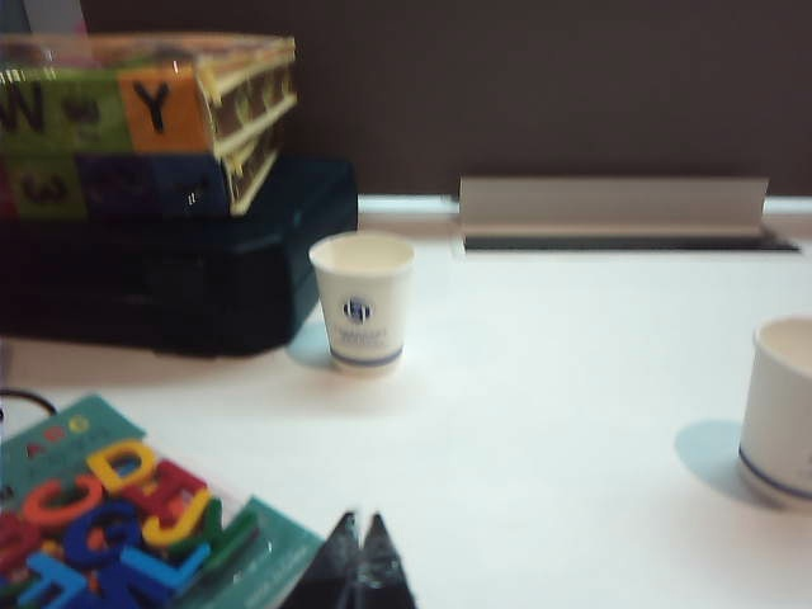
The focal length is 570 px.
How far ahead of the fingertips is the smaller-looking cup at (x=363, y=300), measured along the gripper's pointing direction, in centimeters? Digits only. 26.5
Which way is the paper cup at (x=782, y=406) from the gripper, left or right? right
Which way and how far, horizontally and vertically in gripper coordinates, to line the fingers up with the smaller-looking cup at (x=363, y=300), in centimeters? 2.8 to the left, then 9.9 down
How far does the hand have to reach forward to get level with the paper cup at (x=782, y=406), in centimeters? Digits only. 16.6
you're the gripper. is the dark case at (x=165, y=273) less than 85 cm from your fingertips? Yep
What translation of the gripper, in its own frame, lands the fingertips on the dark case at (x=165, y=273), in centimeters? 17.0 to the left, then 9.7 down, then 29.9 forward
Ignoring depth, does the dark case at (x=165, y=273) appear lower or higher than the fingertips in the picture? Higher
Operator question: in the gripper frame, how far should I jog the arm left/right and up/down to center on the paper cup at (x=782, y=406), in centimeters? 19.0 to the right, then 10.5 down
